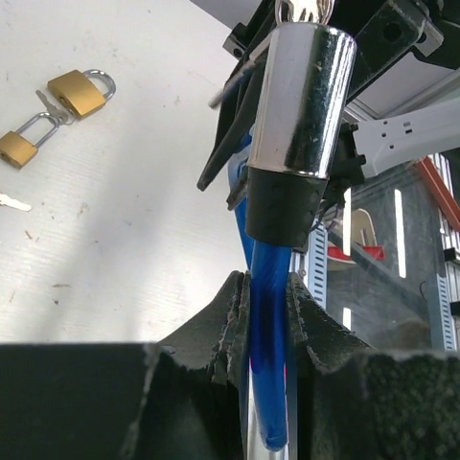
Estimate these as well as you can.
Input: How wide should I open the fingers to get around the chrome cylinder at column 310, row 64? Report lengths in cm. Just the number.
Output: 2.3
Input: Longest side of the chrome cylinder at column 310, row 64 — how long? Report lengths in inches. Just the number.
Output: 1.5
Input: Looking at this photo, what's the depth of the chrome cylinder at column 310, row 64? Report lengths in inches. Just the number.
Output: 3.9
